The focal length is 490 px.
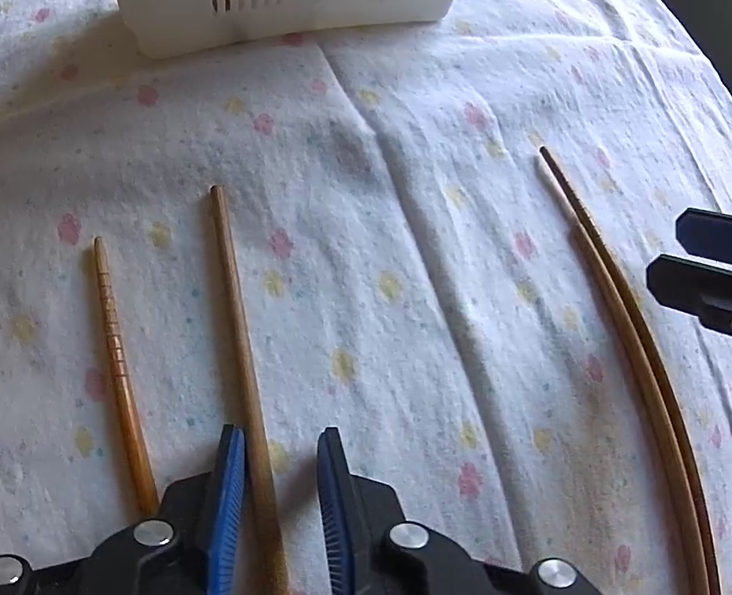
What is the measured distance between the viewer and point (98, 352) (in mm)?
122

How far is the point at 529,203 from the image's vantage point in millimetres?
168

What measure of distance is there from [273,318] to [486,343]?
6.6cm

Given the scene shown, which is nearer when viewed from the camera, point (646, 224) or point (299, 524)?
point (299, 524)

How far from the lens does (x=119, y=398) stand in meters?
0.12

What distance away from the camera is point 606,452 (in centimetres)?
14.9

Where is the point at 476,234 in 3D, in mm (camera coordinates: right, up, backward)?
(37, 21, -159)

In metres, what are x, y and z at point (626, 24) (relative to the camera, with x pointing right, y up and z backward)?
(0.168, 0.166, -0.232)

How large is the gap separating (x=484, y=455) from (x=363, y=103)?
124mm

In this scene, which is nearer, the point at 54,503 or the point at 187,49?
the point at 54,503

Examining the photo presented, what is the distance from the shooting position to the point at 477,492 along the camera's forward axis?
0.444 ft

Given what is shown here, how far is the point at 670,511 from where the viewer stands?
14.9 centimetres

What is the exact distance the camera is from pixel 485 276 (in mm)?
155

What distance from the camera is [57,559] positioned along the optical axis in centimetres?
10.2

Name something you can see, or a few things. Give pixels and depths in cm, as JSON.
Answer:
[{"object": "plain light-wood stick", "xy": [239, 330], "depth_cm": 13.2}, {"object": "white cloth", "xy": [440, 251], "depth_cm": 15.3}, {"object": "orange-brown stick", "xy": [117, 354], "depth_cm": 12.1}]

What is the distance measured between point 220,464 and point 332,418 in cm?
4.1

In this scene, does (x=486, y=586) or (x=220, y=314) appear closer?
(x=486, y=586)

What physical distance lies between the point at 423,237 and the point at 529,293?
4.1cm
